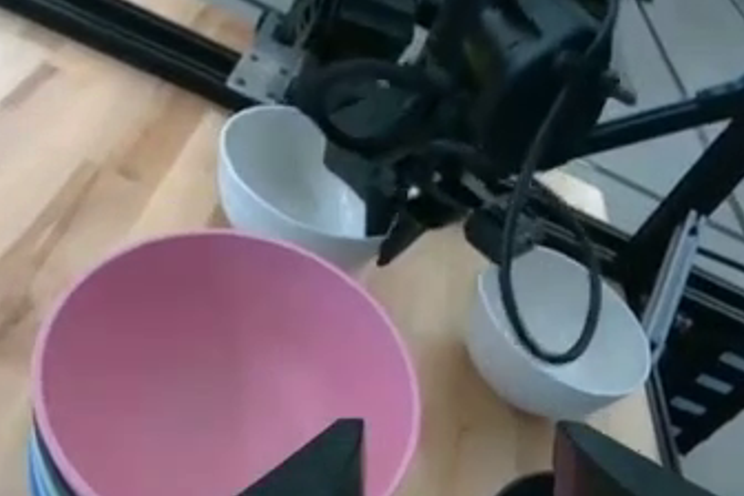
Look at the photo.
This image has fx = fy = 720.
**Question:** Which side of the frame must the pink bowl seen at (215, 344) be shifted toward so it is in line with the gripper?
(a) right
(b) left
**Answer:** a

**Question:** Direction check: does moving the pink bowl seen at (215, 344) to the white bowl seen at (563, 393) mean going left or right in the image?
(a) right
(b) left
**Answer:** a

